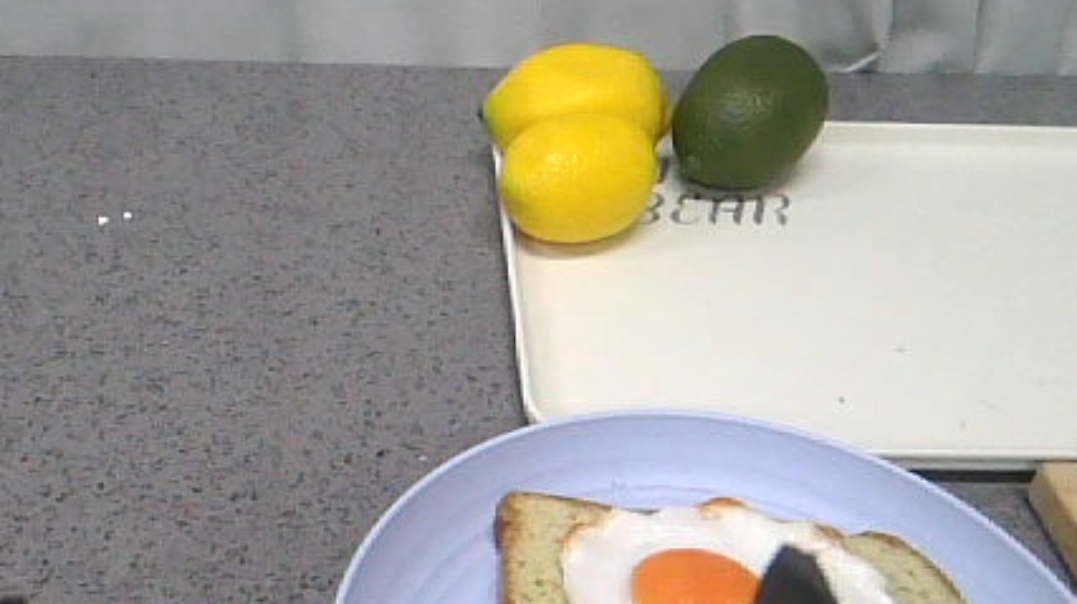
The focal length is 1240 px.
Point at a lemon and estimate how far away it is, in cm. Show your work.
Location: (575, 173)
Opposite edges: (499, 178), (656, 178)
Apparent size = 656 - 499 = 157 px
Actual size ≈ 7.0 cm
Depth = focal length * actual size / apparent size = 1240 * 7.0 / 157 = 55.3 cm
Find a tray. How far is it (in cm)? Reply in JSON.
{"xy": [951, 294], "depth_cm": 55.1}
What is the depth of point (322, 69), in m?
0.716
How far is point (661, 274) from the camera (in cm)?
55.6
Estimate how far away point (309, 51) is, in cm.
72.0
